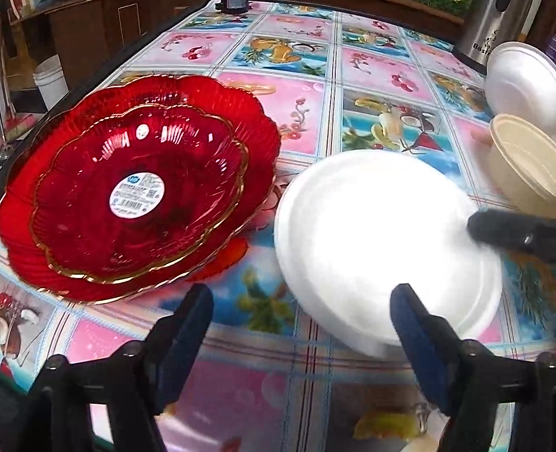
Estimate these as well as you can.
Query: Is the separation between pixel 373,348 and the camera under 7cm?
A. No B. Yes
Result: A. No
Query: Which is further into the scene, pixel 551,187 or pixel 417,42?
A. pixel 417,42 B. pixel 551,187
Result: A. pixel 417,42
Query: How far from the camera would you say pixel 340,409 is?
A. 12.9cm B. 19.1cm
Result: A. 12.9cm
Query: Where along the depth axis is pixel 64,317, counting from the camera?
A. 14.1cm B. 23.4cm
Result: A. 14.1cm
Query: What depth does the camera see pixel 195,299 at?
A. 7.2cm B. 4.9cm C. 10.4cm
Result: C. 10.4cm
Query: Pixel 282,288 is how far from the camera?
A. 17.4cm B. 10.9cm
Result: A. 17.4cm
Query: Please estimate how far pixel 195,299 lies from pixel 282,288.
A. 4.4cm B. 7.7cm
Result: B. 7.7cm
